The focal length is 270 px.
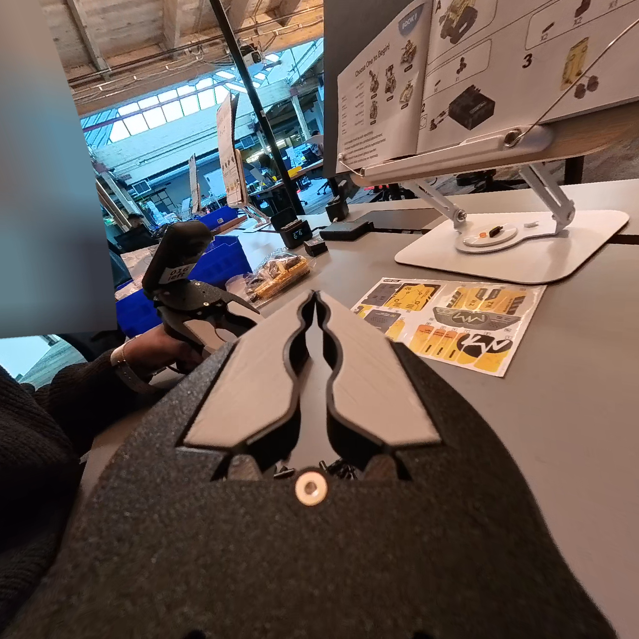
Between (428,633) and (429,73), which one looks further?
(429,73)

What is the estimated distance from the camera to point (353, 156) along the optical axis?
392 mm

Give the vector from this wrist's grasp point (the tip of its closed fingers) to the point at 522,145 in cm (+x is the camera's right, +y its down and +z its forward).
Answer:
(15.0, -11.4, 4.5)

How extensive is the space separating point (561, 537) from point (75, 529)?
1.195 ft

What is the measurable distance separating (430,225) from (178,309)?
44.5 centimetres

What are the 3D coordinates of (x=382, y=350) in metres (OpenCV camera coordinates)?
(0.022, 0.011, 0.093)

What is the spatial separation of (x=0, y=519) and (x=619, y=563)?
1.360 feet

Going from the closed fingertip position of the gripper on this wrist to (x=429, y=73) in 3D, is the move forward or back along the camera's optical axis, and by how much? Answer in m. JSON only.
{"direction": "forward", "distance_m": 0.104}

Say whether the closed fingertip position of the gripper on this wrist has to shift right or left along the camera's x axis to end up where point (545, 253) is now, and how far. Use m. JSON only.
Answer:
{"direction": "right", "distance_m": 0.250}

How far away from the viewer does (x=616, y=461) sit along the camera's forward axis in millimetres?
141

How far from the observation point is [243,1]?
4.20 metres

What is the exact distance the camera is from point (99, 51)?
3845 mm

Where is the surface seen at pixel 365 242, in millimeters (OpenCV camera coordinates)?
(95, -159, 554)

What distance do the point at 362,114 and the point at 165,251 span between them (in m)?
0.31

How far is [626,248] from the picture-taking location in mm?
262

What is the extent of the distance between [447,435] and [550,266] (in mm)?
306

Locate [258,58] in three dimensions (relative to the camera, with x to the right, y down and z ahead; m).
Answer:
(-1.140, -4.846, 4.976)

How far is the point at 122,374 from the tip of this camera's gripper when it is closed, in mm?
330

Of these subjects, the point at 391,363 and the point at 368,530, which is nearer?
the point at 368,530

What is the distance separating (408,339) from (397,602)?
0.25 m

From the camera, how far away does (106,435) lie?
345mm

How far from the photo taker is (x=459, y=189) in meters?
2.74

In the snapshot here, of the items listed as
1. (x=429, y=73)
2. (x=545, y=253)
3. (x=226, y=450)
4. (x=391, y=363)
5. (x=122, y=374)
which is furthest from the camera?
(x=122, y=374)

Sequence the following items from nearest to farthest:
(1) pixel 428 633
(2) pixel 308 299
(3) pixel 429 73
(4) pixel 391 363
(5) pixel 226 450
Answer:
1. (1) pixel 428 633
2. (5) pixel 226 450
3. (4) pixel 391 363
4. (2) pixel 308 299
5. (3) pixel 429 73

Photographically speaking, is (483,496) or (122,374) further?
(122,374)

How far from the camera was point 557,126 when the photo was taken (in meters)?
0.19

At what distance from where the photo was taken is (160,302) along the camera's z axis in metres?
0.30
